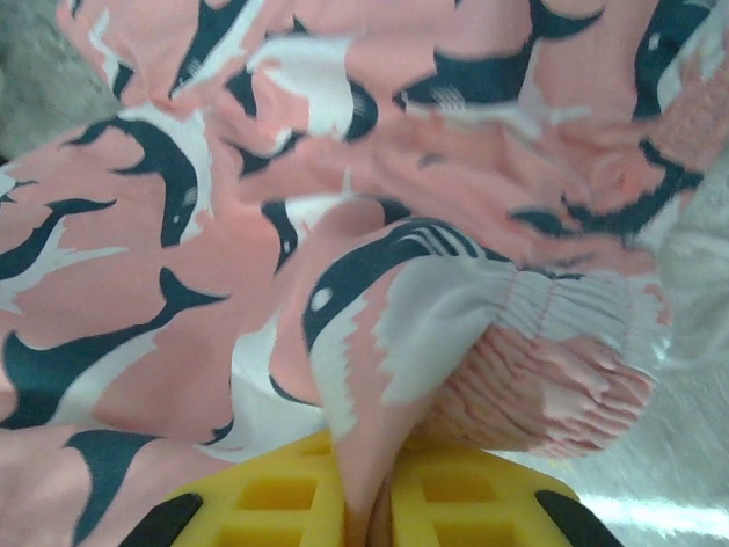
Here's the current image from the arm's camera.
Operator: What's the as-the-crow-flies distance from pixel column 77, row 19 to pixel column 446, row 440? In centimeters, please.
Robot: Estimated: 46.6 centimeters.
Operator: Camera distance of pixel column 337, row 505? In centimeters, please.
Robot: Somewhere near 6.2 centimeters.
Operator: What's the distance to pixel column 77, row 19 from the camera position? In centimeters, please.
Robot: About 38.0 centimeters from the camera.
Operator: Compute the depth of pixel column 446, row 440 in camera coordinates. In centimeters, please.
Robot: I'd say 8.1 centimeters.
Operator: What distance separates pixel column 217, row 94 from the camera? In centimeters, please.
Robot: Pixel column 217, row 94 sits about 30.3 centimeters away.
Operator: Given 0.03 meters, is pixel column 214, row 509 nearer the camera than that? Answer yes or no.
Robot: no
